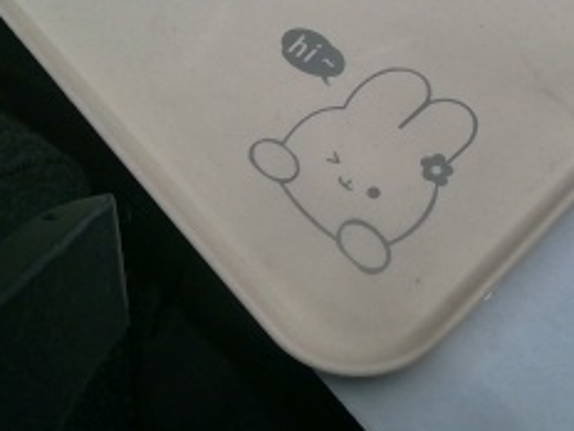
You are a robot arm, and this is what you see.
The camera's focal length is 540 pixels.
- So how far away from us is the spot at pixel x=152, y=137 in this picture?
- 21.5 cm
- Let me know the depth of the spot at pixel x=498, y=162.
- 18.3 cm
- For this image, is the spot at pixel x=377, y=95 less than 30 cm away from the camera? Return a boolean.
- true
